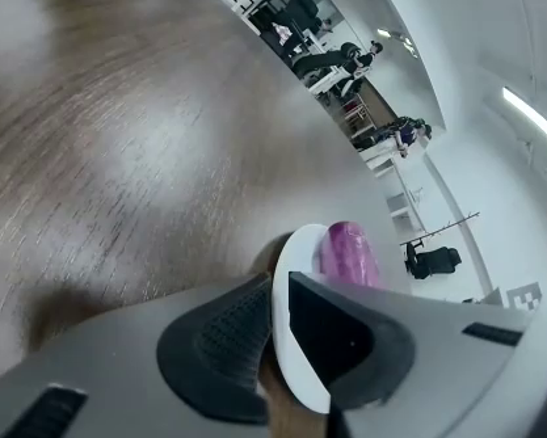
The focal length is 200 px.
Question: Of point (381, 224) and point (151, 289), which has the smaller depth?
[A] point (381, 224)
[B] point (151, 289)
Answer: [B] point (151, 289)

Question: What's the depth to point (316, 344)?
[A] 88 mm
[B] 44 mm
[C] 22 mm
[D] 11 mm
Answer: [A] 88 mm

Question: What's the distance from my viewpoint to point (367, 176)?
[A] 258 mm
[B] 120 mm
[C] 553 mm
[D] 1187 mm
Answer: [C] 553 mm

